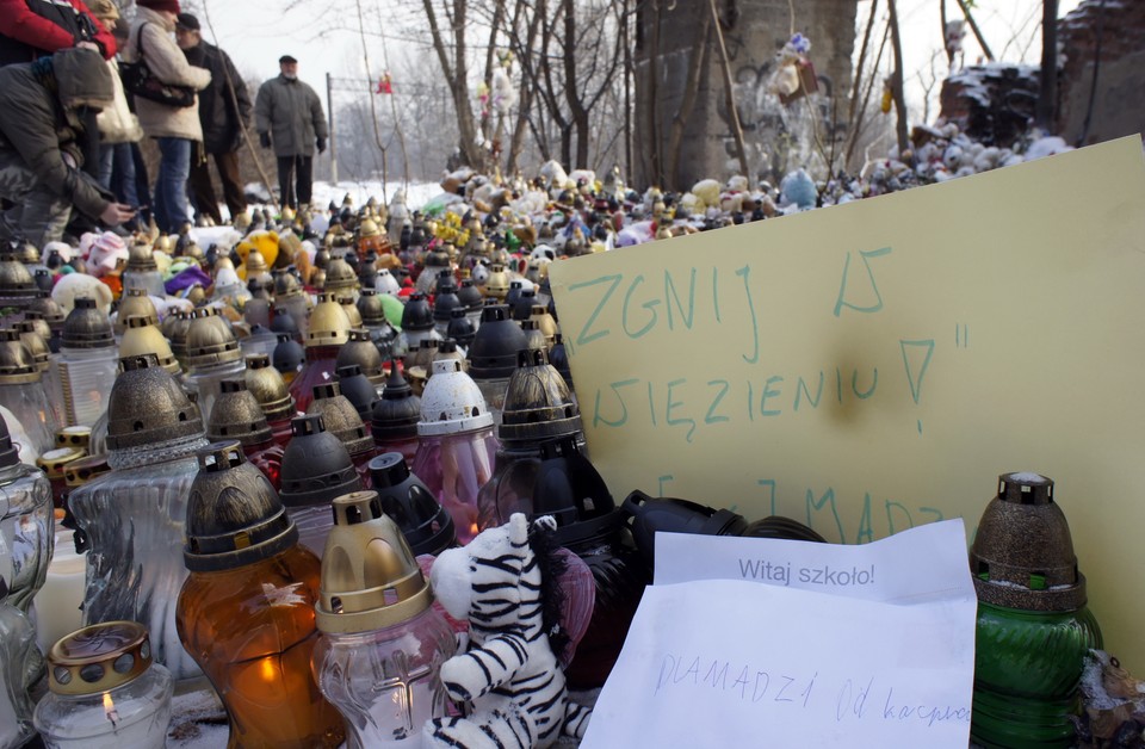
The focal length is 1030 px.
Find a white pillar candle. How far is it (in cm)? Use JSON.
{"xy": [60, 594], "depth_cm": 82.4}
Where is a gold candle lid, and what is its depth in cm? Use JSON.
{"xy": [367, 570], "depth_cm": 66.7}
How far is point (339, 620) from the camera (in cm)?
66.6
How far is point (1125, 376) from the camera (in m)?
0.698
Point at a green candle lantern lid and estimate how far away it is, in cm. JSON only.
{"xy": [1026, 549], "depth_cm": 66.1}
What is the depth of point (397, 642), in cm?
68.4
